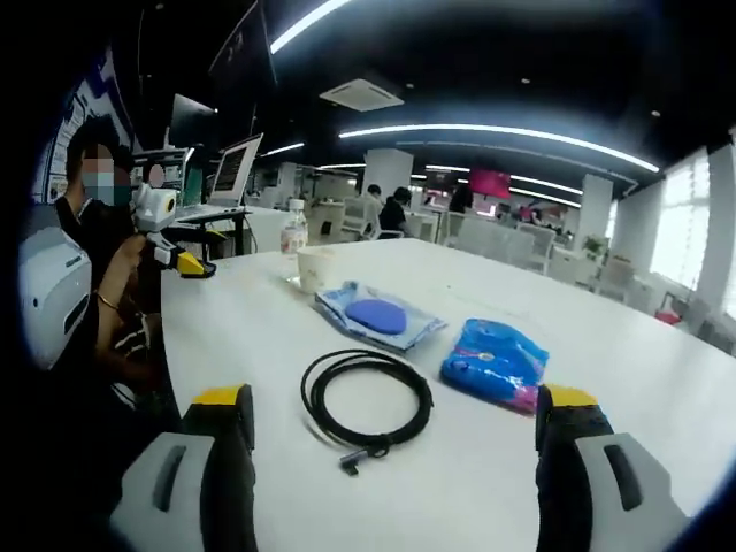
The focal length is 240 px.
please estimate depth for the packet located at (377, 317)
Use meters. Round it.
0.39 meters

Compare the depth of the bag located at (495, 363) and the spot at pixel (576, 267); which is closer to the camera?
the bag located at (495, 363)

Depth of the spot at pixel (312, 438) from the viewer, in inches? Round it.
7 inches

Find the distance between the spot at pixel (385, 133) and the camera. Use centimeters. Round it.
465 centimeters

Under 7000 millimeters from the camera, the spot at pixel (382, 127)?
yes

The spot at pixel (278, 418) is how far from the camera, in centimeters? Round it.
19 centimeters

